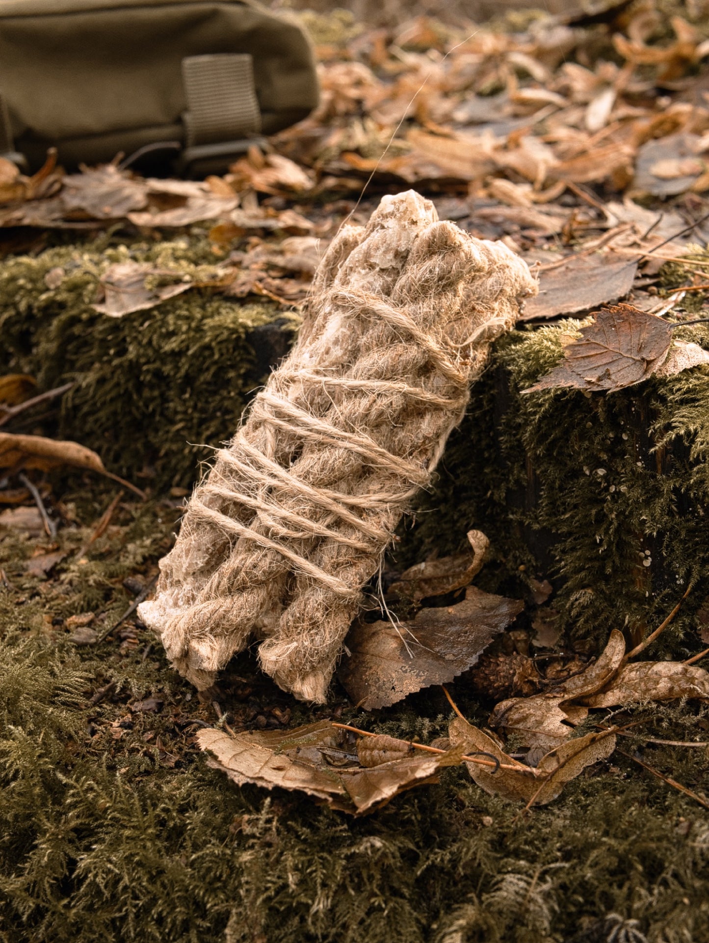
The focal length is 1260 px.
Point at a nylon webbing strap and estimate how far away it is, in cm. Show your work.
Location: (219, 98)
Edge pixels: (219, 142), (220, 53)
Span in the image = sqrt((220 - 219)^2 + (142 - 53)^2) = 89 px
Physical span ≈ 3.4 cm
Distance from the camera = focal length * physical span / span in the image = 1260 * 3.4 / 89 = 48.1 cm
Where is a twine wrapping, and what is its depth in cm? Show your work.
Location: (335, 447)
Edge pixels: (203, 685), (456, 228)
Span in the image = sqrt((456 - 203)^2 + (685 - 228)^2) = 522 px
Physical span ≈ 11.8 cm
Distance from the camera = focal length * physical span / span in the image = 1260 * 11.8 / 522 = 28.5 cm
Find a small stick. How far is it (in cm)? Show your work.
Location: (442, 751)
Edge pixels: (330, 722), (536, 773)
Span in the image = sqrt((536 - 330)^2 + (773 - 722)^2) = 212 px
Physical span ≈ 4.5 cm
Distance from the camera = focal length * physical span / span in the image = 1260 * 4.5 / 212 = 26.7 cm
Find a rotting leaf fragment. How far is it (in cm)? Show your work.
Location: (324, 764)
Edge pixels: (201, 747), (456, 764)
Span in the image = sqrt((456 - 201)^2 + (764 - 747)^2) = 256 px
Physical span ≈ 5.4 cm
Distance from the camera = focal length * physical span / span in the image = 1260 * 5.4 / 256 = 26.6 cm
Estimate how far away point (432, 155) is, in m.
0.447
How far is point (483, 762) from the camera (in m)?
0.265
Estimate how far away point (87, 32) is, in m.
0.457
